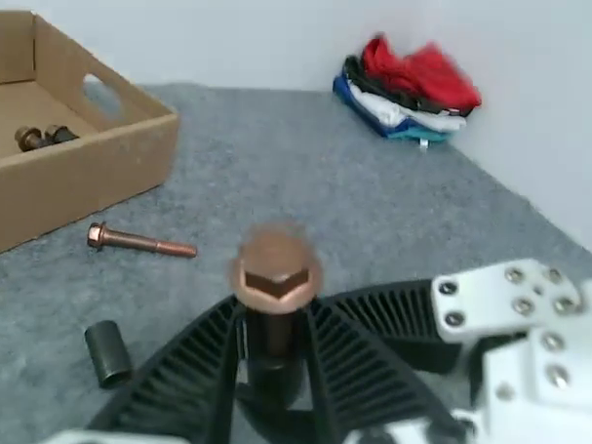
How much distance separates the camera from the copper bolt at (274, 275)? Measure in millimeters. 94 millimeters
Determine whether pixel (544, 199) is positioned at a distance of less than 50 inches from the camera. Yes
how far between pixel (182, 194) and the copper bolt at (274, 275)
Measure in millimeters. 310 millimeters
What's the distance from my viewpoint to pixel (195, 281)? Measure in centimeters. 31.8 centimeters
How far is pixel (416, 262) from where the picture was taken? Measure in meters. 0.436 meters
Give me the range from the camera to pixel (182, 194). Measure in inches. 15.2 inches
